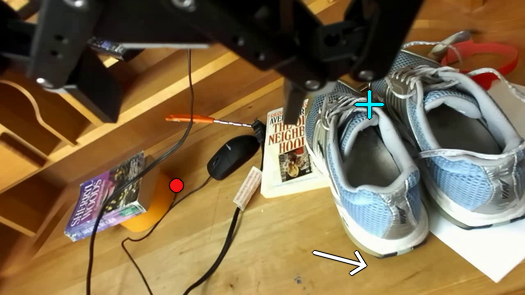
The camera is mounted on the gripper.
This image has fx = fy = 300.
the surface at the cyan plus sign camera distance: 12.5 inches
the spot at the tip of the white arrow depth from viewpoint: 12.8 inches
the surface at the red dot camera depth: 22.9 inches
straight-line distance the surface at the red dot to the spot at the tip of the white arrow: 15.0 inches
